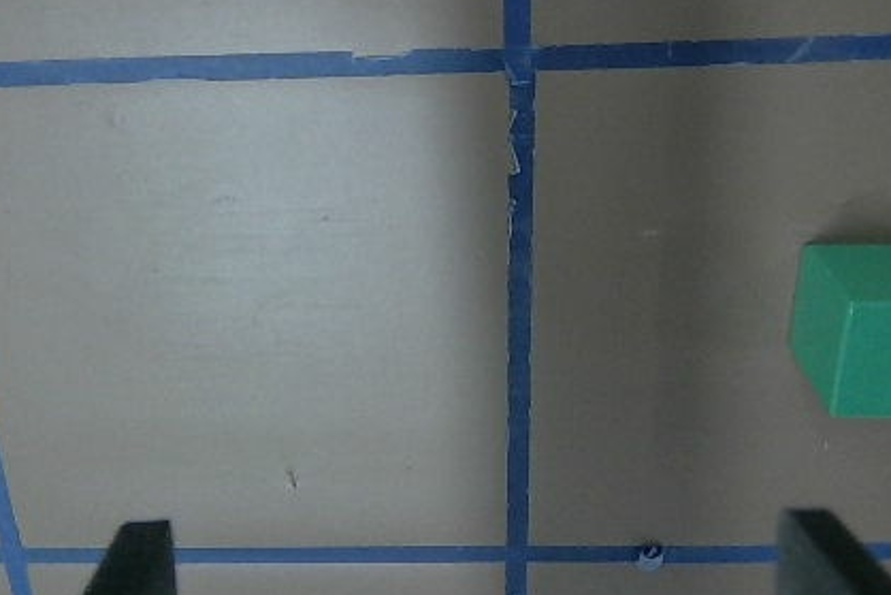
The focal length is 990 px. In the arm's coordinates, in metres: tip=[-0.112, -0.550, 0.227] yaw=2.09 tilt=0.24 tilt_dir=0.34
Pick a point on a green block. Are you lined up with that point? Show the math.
Green block: at (885, 316)
Going straight down, the gripper lands at: (451, 123)
Error right in the picture ≈ 0.153 m
Error up in the picture ≈ -0.061 m
Picture right, in the arm's axes = (cos(yaw), sin(yaw)) = (cos(2.09), sin(2.09)) = (-0.496, 0.868)
Picture up, in the arm's axes = (-sin(yaw), cos(yaw)) = (-0.868, -0.496)
Move = error right · picture right + error up · picture up = 0.153 · (-0.496, 0.868) + (-0.061) · (-0.868, -0.496) = (-0.023, 0.163) m
Target = tip + move = (-0.112, -0.550) + (-0.023, 0.163) = (-0.135, -0.387) m
Distance to move = √((-0.023)² + 0.163²) = 0.165 m
Lined up (within 0.02 m)? 0.165 ≥ 0.02, so no
